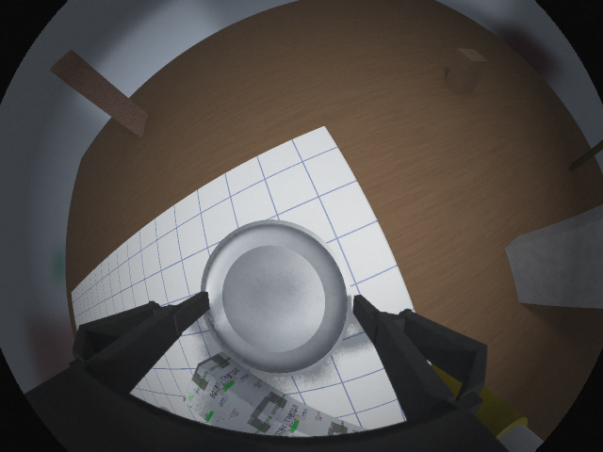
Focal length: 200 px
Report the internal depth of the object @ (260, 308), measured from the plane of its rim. 0.3 inches
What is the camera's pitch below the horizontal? 72°
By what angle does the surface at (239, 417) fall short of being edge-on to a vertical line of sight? 90°
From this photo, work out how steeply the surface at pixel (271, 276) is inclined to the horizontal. 0°
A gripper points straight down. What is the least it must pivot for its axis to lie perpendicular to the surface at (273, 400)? 90°
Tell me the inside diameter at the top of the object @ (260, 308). 5.7 inches
